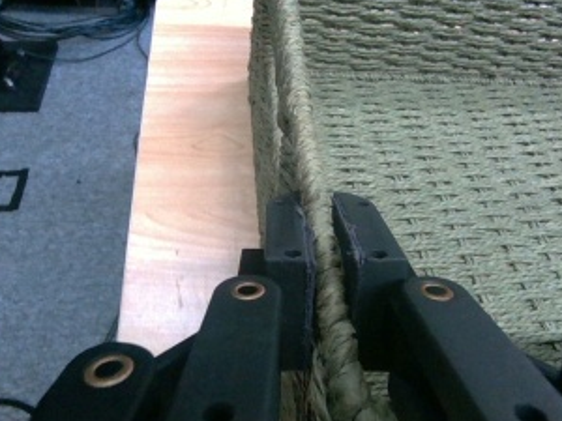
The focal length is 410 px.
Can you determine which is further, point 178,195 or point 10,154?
point 10,154

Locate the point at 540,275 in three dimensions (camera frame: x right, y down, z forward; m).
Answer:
(0.139, 0.035, 0.217)

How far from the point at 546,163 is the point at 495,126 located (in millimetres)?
40

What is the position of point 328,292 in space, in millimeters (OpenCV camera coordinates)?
(10, 18, 88)

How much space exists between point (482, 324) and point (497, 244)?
0.182 m

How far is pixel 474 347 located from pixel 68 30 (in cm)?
143.9

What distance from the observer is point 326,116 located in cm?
26.4

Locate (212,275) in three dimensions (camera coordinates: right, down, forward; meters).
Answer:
(-0.035, 0.033, 0.206)

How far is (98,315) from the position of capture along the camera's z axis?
77.3cm

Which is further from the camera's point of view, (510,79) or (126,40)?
(126,40)

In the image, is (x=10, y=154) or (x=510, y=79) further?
(x=10, y=154)

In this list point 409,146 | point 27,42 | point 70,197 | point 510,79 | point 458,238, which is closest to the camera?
point 458,238

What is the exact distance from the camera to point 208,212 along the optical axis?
228 mm

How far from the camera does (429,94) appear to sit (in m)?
0.289

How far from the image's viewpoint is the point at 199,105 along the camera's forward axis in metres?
0.279

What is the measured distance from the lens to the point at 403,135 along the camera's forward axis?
10.42 inches

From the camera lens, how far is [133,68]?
1.199 metres

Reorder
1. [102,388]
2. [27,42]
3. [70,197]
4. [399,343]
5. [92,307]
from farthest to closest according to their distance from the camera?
[27,42], [70,197], [92,307], [399,343], [102,388]

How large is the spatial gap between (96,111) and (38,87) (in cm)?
18.6

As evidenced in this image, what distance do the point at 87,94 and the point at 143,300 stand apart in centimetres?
109.7

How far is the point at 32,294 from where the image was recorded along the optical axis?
0.787m

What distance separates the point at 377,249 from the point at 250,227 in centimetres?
14.6

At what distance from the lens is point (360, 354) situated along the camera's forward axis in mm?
82
